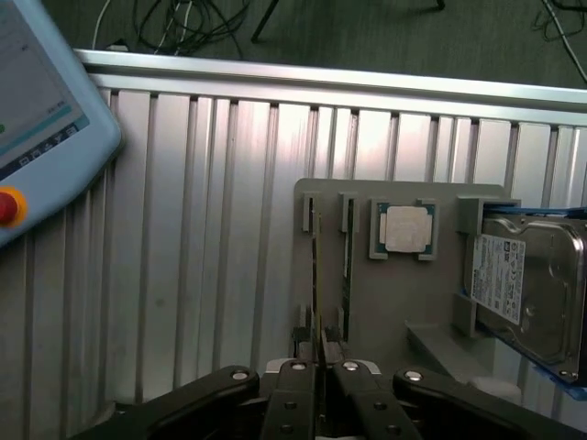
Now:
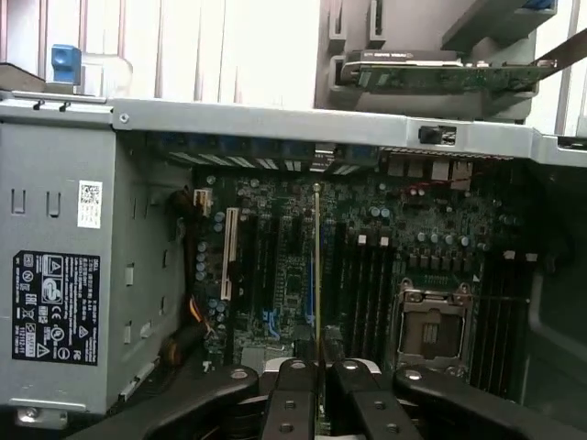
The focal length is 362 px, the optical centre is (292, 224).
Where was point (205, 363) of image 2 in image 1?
out of view
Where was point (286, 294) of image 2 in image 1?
out of view
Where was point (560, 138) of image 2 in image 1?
out of view
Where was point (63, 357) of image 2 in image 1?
out of view
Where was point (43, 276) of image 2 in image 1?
out of view
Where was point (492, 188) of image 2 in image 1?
out of view
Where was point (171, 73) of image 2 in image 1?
[149, 354]
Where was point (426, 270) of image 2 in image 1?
out of view
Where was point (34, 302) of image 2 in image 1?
out of view
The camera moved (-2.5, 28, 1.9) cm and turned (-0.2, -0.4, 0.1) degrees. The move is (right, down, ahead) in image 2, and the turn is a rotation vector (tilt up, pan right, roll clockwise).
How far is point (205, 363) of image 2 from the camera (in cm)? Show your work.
In image 1: out of view, so can't triangulate
Depth by eye ≈ 35.7 cm
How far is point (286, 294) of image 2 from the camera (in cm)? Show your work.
In image 1: out of view, so can't triangulate
Depth by eye ≈ 35.3 cm
